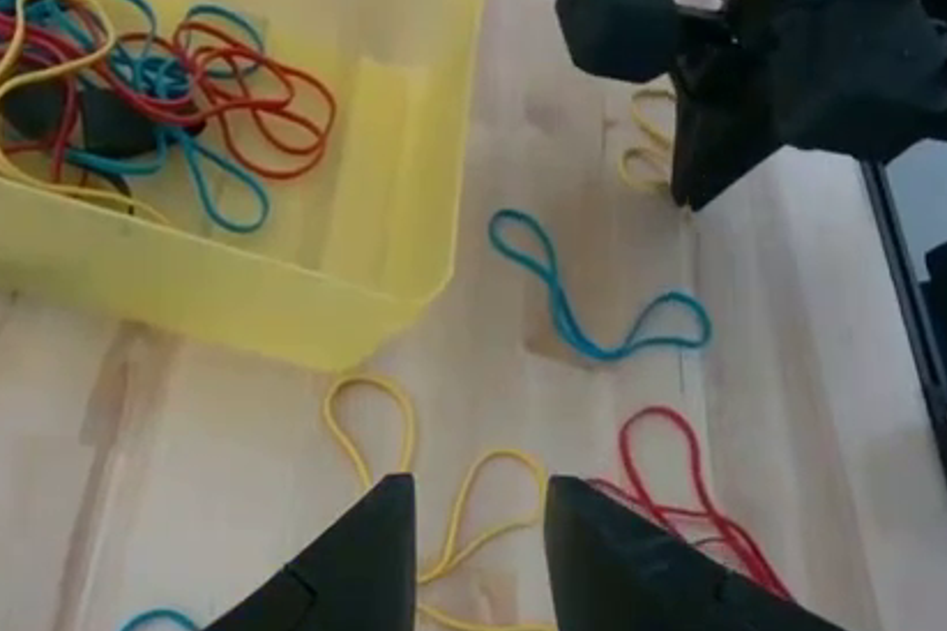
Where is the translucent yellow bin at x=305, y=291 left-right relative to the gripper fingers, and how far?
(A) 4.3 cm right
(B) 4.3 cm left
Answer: (B)
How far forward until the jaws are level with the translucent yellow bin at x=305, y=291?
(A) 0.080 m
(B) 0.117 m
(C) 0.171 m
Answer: (B)
